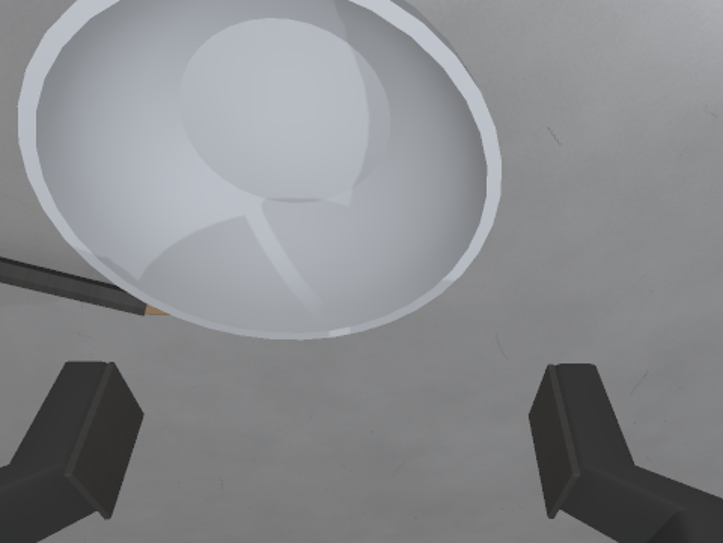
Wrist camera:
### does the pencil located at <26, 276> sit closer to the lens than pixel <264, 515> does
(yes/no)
yes

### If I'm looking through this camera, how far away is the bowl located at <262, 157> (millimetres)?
Looks like 153 millimetres.

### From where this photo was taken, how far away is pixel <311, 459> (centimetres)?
Looks like 29 centimetres.

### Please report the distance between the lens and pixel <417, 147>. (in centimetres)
Pixel <417, 147> sits about 14 centimetres away.

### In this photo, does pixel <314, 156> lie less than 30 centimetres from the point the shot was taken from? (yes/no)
yes

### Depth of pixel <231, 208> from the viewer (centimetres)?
Its depth is about 16 centimetres.

